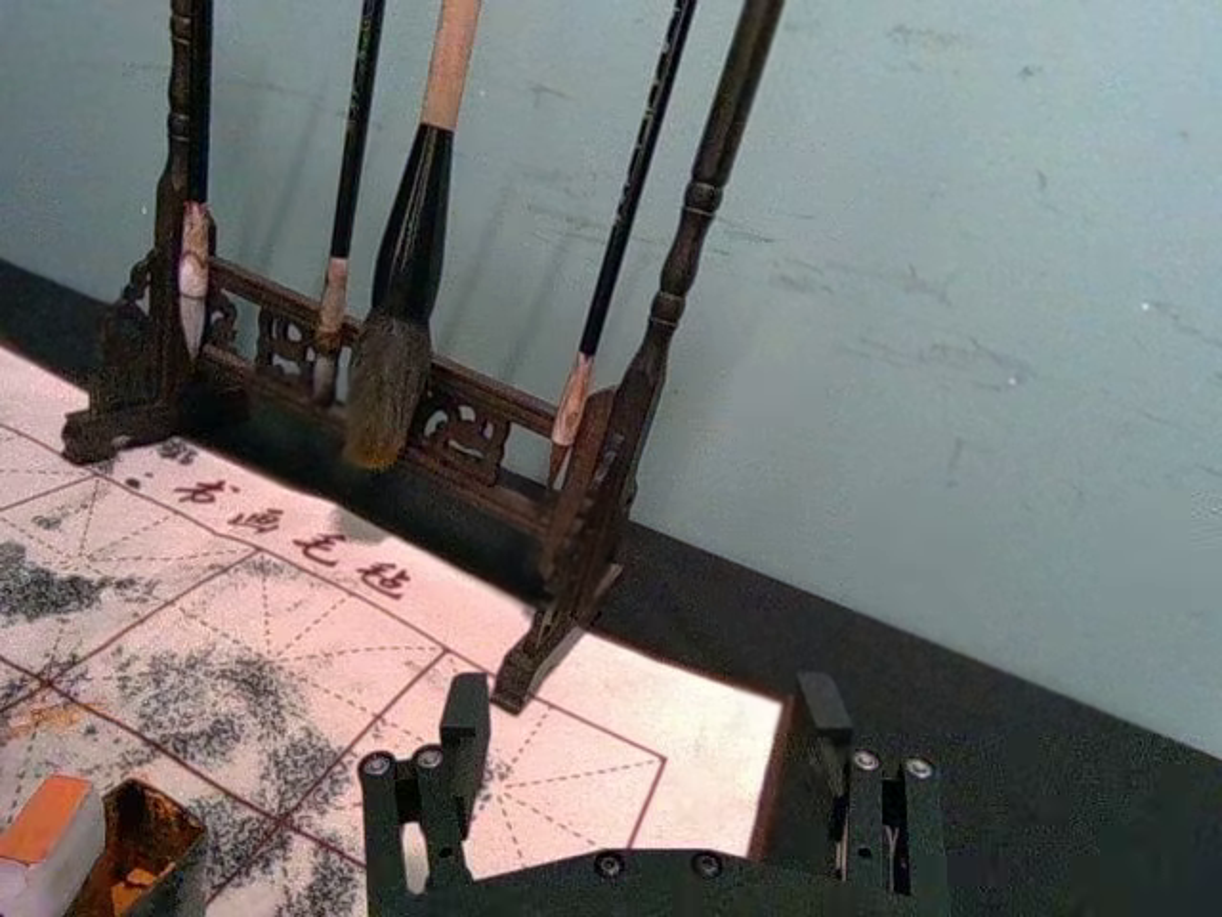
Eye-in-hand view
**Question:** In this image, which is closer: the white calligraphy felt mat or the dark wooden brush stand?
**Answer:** the white calligraphy felt mat

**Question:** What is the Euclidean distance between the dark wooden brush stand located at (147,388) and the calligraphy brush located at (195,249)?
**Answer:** about 0.086 m

